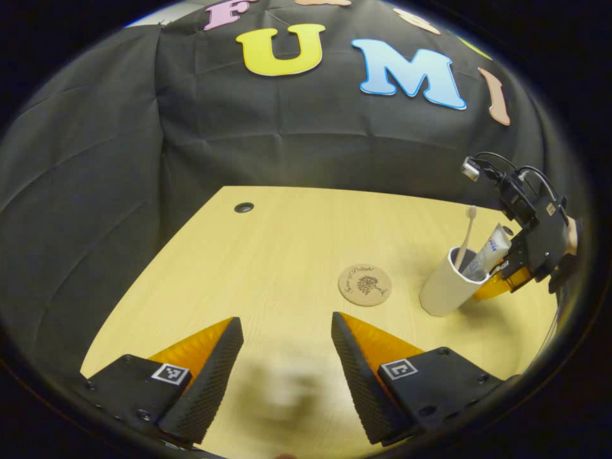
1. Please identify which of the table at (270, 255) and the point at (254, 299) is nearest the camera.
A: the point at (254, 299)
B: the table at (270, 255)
A
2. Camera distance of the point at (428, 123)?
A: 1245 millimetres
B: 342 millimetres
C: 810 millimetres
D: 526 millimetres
D
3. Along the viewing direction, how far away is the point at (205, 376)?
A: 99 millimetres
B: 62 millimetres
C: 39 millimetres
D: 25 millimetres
B
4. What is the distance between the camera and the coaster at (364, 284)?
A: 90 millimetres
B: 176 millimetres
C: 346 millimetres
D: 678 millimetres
C
